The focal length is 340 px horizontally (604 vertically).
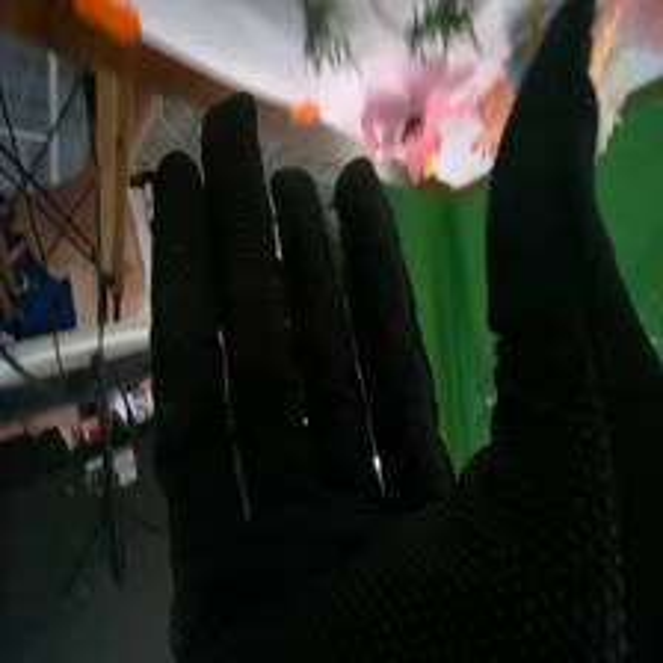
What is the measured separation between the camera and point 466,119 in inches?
11.34

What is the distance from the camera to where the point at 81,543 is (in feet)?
1.78

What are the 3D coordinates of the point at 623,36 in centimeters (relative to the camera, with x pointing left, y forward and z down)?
(-20.6, 23.7, -11.7)

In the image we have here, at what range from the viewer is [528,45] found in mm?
216

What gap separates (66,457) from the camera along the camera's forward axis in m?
0.57

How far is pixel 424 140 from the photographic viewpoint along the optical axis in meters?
0.23

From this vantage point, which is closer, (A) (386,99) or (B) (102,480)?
(A) (386,99)

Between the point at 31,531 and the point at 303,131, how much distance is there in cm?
58.8

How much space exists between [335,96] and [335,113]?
0.01 metres

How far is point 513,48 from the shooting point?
0.22 meters

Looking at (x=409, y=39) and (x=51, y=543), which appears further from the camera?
(x=51, y=543)

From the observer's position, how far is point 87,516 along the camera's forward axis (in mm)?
560

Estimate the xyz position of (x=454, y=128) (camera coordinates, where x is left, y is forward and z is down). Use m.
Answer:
(-0.108, 0.299, -0.101)

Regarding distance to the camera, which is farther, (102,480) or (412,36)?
(102,480)

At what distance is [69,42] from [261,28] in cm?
7.4

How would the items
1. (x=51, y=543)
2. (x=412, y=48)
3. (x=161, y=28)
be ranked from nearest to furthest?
(x=161, y=28) < (x=412, y=48) < (x=51, y=543)

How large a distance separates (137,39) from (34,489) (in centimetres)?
60.1

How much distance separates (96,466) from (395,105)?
0.63 meters

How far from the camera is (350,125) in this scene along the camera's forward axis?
23.5 centimetres

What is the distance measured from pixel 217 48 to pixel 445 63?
5.42 inches

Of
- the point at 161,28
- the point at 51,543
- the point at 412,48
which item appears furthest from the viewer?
the point at 51,543

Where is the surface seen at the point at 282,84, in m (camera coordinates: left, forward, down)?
(0.028, 0.181, -0.075)

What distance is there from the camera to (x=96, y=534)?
1.836 feet
